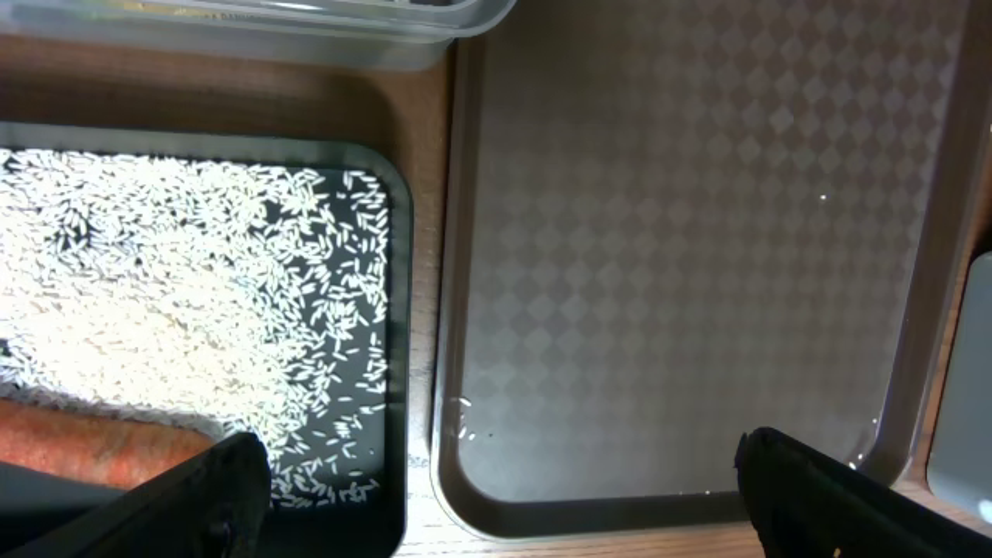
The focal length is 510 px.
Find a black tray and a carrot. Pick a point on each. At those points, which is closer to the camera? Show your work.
Black tray: at (357, 529), depth ≈ 24.8 cm
Carrot: at (98, 450), depth ≈ 20.6 cm
Compare the depths: 20.6 < 24.8
Closer: carrot
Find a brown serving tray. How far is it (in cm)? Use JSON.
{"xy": [718, 149], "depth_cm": 26.3}
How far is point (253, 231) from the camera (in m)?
0.222
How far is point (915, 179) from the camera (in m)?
0.292
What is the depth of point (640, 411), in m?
0.280
